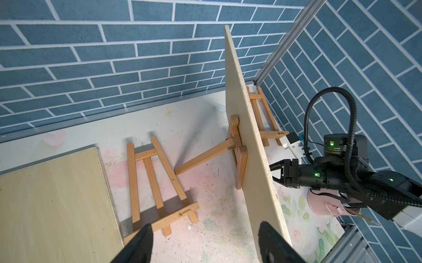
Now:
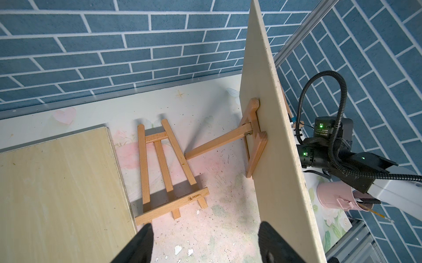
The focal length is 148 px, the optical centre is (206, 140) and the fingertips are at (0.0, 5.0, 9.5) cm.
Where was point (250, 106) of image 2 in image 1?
[231, 123]
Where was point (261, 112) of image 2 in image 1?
[240, 128]
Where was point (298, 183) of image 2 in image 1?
[270, 194]
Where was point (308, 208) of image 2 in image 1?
[280, 218]
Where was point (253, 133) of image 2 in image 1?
[236, 147]
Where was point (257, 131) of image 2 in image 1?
[238, 146]
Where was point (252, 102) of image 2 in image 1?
[232, 118]
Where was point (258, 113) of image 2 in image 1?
[239, 128]
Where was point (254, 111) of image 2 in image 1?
[236, 127]
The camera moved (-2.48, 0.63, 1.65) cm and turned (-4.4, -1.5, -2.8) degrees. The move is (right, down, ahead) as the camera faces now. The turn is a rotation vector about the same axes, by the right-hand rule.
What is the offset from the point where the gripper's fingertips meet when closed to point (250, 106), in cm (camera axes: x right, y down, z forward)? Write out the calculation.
Match in image 1: (231, 123)
Lens distortion: small
Without the rotation = (231, 123) rotated by (4.4, 1.5, 2.8) degrees = (236, 113)
Parallax in x = 236 − 250 = -14 px
Pixels from centre = 236 − 206 = 30 px
Depth = (focal length × move right − pixels from centre × move ahead) / parallax = (148 × (-2.48) − 30 × 1.65) / (-14) = (-367.04 − 49.5) / (-14) = -416.54 / (-14) = 29.8 cm
Right of the camera ≈ 9.0 cm
Down from the camera ≈ -6.4 cm
From the fingertips = (right, down, depth) − fingertips = (9.0, -6.4, 29.8) − (0.0, 5.0, 9.5) = (9.0, -11.4, 20.3) cm
Is that point where the fingertips would close? no
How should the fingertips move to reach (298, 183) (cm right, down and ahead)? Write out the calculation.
Match in image 1: (270, 194)
Lens distortion: small
Without the rotation = (270, 194) rotated by (4.4, 1.5, 2.8) degrees = (271, 185)
Parallax in x = 271 − 298 = -27 px
Pixels from centre = 271 − 206 = 65 px
Depth = (focal length × move right − pixels from centre × move ahead) / parallax = (148 × (-2.48) − 65 × 1.65) / (-27) = (-367.04 − 107.25) / (-27) = -474.29 / (-27) = 17.6 cm
Right of the camera ≈ 11.1 cm
Down from the camera ≈ 4.7 cm
From the fingertips = (right, down, depth) − fingertips = (11.1, 4.7, 17.6) − (0.0, 5.0, 9.5) = (11.1, -0.3, 8.1) cm
Is that point where the fingertips would close? no
